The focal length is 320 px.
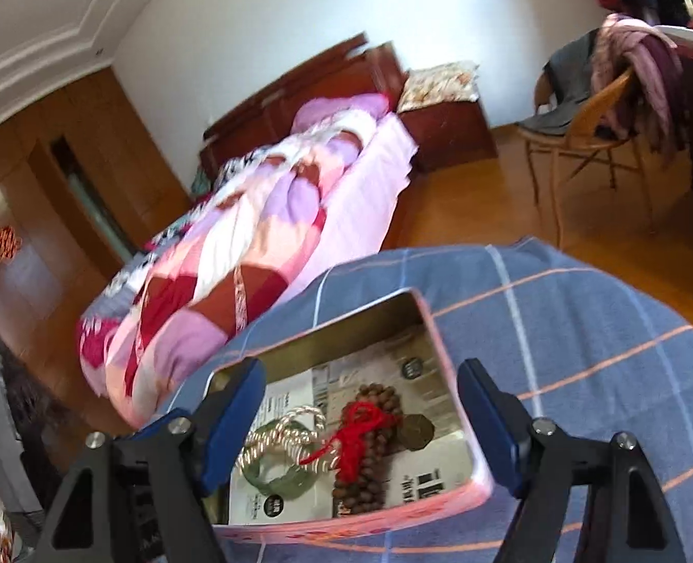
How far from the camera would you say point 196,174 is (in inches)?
120.23

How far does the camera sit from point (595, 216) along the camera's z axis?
3.206 feet

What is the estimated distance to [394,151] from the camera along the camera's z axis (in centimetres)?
160.4

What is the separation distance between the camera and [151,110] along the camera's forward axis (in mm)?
2639

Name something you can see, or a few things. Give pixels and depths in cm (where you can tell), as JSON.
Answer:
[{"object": "bronze coin", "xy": [417, 431], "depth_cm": 18.1}, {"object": "open pink tin box", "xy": [432, 331], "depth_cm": 18.7}, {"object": "red string charm", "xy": [360, 426]}, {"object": "green bangle", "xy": [276, 483]}, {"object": "pearl necklace", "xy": [283, 436]}, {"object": "blue checked cloth", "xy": [596, 341], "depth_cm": 15.2}]

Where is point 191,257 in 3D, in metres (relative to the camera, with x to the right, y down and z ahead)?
(-0.469, -0.072, 0.870)

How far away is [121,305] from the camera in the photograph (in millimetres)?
1085

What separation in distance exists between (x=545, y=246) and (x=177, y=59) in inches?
133.56

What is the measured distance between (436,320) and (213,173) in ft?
9.839

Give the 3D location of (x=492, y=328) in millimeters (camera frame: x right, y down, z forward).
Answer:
(106, 34, 209)

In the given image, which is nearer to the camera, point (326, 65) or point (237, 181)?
point (237, 181)

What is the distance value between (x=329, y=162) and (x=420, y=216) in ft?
2.232

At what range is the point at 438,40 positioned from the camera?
1614 millimetres

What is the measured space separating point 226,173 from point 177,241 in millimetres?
1107

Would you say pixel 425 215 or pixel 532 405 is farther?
pixel 425 215

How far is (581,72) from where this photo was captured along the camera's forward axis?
729 millimetres

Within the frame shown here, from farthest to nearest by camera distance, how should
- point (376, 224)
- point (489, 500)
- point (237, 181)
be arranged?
1. point (237, 181)
2. point (376, 224)
3. point (489, 500)

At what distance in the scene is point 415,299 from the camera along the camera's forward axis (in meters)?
0.223
